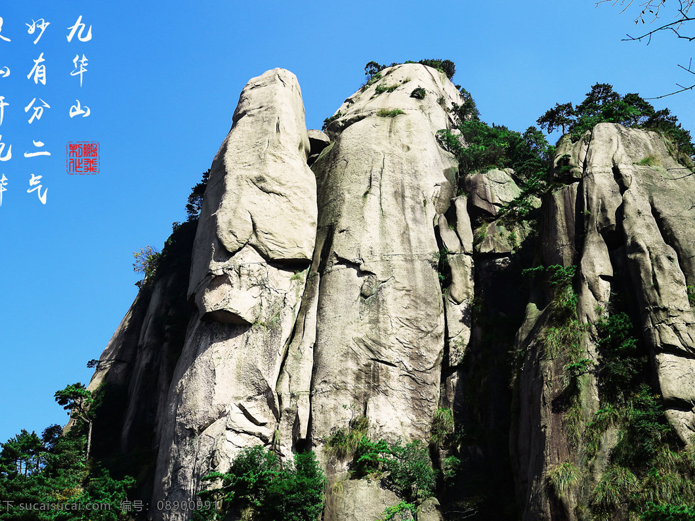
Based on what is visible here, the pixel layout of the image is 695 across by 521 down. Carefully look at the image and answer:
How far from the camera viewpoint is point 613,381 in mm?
20466

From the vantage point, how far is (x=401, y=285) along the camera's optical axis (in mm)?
28982

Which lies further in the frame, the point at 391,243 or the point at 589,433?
the point at 391,243

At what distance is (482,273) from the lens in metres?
30.3

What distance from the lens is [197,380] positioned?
2603 cm

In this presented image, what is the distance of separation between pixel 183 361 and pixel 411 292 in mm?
10489

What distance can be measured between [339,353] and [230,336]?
4707mm

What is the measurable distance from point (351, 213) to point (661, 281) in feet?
48.8

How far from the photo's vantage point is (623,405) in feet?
65.8

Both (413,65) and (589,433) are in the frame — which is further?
(413,65)

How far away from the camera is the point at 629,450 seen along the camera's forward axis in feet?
61.3

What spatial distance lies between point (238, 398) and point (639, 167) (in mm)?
18702

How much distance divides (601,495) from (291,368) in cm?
1350

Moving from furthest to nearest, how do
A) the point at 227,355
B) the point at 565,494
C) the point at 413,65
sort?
1. the point at 413,65
2. the point at 227,355
3. the point at 565,494

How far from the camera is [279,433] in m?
25.6

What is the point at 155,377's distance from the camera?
108 feet

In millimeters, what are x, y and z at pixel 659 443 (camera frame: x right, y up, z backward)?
(9022, -5290, -18385)

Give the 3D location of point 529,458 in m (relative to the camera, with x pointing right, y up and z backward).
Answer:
(5.96, -6.49, -20.80)

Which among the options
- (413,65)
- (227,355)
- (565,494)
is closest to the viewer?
(565,494)

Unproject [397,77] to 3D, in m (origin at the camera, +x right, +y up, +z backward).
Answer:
(3.35, 12.28, -42.82)

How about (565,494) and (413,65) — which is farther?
(413,65)

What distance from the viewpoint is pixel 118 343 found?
36978 millimetres

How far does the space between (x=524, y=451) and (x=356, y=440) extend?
21.7 feet
